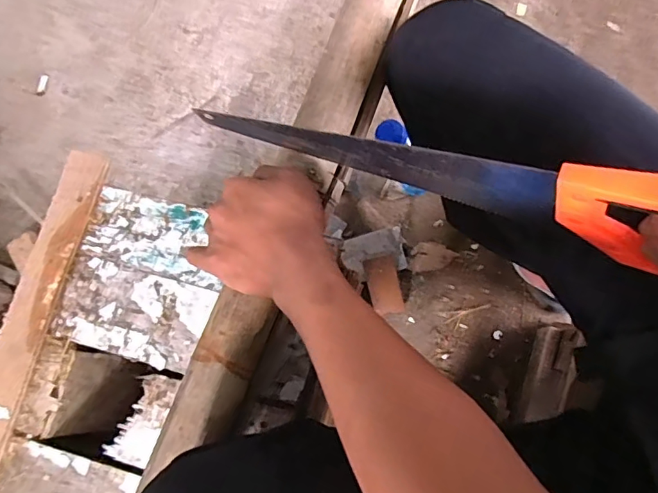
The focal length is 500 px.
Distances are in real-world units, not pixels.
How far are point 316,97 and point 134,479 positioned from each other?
384 mm

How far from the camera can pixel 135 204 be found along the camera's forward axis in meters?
0.524

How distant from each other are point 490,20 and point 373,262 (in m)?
0.429

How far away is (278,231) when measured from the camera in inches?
14.96

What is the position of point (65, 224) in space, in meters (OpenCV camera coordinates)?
(-0.259, -0.021, 0.515)

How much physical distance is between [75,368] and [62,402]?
0.032 meters

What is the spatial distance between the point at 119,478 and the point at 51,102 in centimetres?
77.5

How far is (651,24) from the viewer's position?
0.877 m

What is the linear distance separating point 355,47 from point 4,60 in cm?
88.0

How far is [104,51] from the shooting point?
3.247 ft

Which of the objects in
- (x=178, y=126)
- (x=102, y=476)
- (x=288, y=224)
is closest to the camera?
(x=288, y=224)

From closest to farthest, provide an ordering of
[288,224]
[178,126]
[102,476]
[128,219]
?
[288,224]
[102,476]
[128,219]
[178,126]

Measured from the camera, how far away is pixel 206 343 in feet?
1.373

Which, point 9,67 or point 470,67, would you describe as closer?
point 470,67

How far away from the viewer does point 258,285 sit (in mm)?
396

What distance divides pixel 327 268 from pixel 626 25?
877 mm

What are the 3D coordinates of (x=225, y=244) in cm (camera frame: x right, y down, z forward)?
(-8.2, -0.1, 40.5)

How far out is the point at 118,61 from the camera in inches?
38.60

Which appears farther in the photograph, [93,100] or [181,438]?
[93,100]

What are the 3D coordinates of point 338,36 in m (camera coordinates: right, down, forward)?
(0.010, -0.196, 0.467)

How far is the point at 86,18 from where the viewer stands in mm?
1008

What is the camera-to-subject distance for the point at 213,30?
96.9 cm
